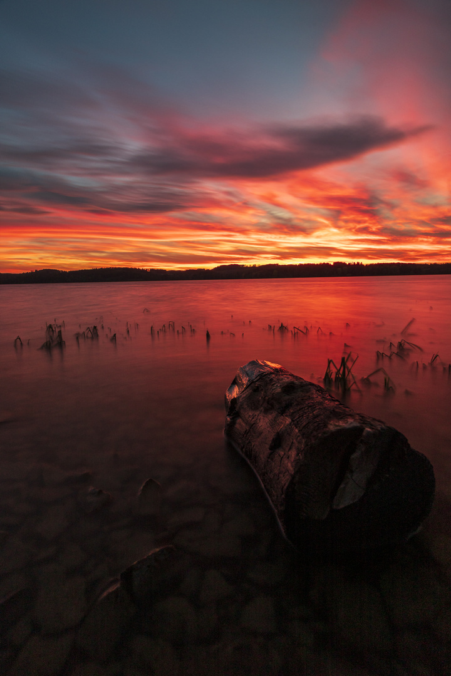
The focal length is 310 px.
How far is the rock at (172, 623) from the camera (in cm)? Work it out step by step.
Endpoints: (175, 596), (175, 643)
Real size ≈ 9.0 cm
Apparent size = 643 - 596 = 47 px
Distance = focal length · real size / apparent size = 310 · 9.0 / 47 = 59.4 cm
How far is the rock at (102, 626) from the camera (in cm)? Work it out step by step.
Endpoints: (123, 584), (81, 649)
Real size ≈ 14.7 cm
Apparent size = √((123 - 81)² + (649 - 584)²) = 77 px
Distance = focal length · real size / apparent size = 310 · 14.7 / 77 = 59.2 cm
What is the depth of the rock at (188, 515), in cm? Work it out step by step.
Endpoints: (167, 520), (205, 512)
Real size ≈ 10.4 cm
Apparent size = √((205 - 167)² + (520 - 512)²) = 39 px
Distance = focal length · real size / apparent size = 310 · 10.4 / 39 = 82.7 cm
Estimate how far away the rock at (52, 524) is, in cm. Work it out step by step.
Endpoints: (66, 508), (42, 536)
Real size ≈ 9.9 cm
Apparent size = √((66 - 42)² + (536 - 508)²) = 37 px
Distance = focal length · real size / apparent size = 310 · 9.9 / 37 = 82.9 cm
